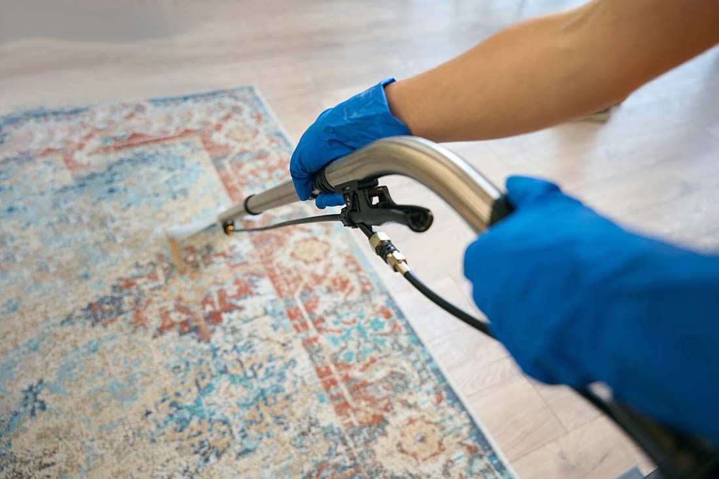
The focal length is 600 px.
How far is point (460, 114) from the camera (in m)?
0.622
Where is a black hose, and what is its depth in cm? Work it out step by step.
Pixel: (447, 305)
Edges: (402, 274), (493, 336)
Span in pixels = √((493 − 402)² + (336 − 274)²) = 110 px
Physical span ≈ 10.2 cm
Distance from the camera = focal length × physical span ÷ span in pixels = 600 × 10.2 ÷ 110 = 55.6 cm
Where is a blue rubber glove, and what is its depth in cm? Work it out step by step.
Pixel: (342, 137)
Edges: (294, 183), (393, 80)
Span in pixels = √((393 − 294)² + (183 − 80)²) = 143 px
Physical span ≈ 16.2 cm
Distance from the camera = focal length × physical span ÷ span in pixels = 600 × 16.2 ÷ 143 = 68.0 cm
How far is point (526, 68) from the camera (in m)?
0.584
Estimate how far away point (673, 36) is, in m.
0.528
